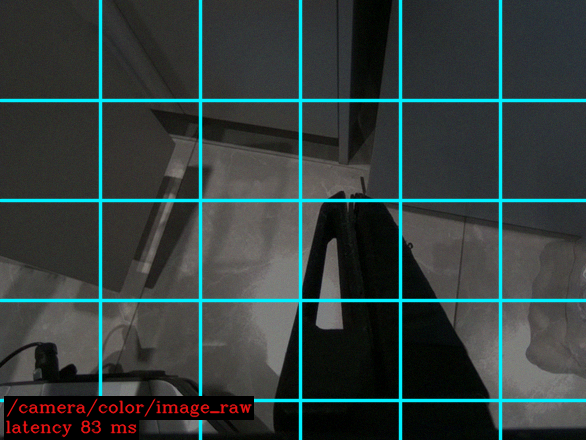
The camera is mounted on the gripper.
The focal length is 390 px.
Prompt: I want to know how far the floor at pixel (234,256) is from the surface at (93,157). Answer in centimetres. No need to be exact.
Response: 32

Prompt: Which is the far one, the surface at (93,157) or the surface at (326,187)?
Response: surface at (326,187)

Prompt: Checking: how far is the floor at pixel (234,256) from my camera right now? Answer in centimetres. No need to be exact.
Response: 79

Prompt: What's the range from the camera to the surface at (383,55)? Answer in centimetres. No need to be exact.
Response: 44

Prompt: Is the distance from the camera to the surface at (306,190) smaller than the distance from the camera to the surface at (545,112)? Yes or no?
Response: No

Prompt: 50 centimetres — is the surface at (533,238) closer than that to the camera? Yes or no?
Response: No

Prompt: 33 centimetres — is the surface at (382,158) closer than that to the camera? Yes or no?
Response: No

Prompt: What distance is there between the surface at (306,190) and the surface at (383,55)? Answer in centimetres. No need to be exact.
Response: 40

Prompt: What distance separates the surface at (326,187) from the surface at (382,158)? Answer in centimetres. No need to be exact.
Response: 21

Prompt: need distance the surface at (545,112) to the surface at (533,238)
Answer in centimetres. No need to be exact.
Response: 38

